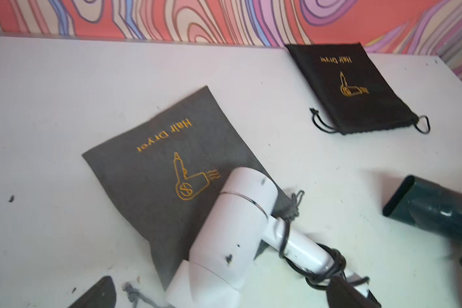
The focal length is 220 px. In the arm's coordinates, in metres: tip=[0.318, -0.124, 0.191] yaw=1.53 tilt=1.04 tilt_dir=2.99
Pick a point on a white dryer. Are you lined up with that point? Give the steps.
White dryer: at (231, 231)
Spot straight below the gripper: (194, 302)
Offset right in the image ≈ 0.032 m
Offset up in the image ≈ 0.057 m
Image right, in the arm's axes = (cos(yaw), sin(yaw)) = (cos(1.53), sin(1.53)) = (0.041, 0.999)
Image up, in the arm's axes = (-sin(yaw), cos(yaw)) = (-0.999, 0.041)
Move = offset right × image right + offset up × image up = 0.032 × (0.041, 0.999) + 0.057 × (-0.999, 0.041) = (-0.056, 0.034) m
New position = tip + move = (0.318, -0.124) + (-0.056, 0.034) = (0.262, -0.090) m
Length of the move = √((-0.056)² + 0.034²) = 0.066 m
Lined up (within 0.02 m)? 0.066 ≥ 0.02, so no
